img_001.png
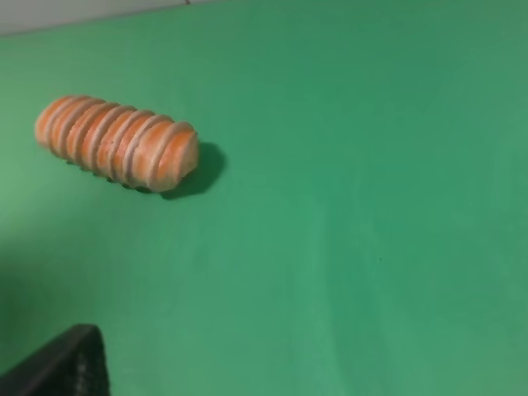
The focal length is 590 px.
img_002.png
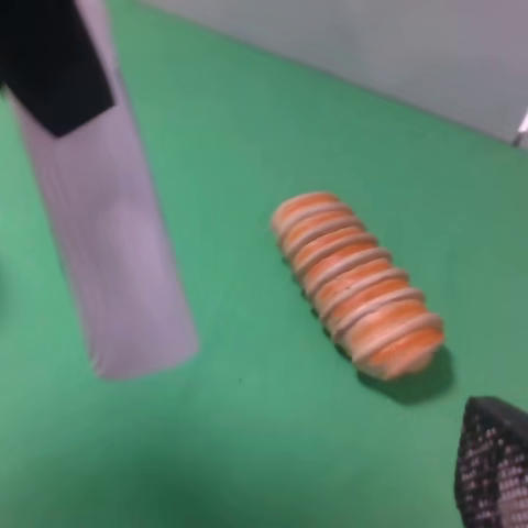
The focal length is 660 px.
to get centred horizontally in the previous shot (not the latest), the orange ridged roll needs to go right.
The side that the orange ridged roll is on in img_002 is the right.
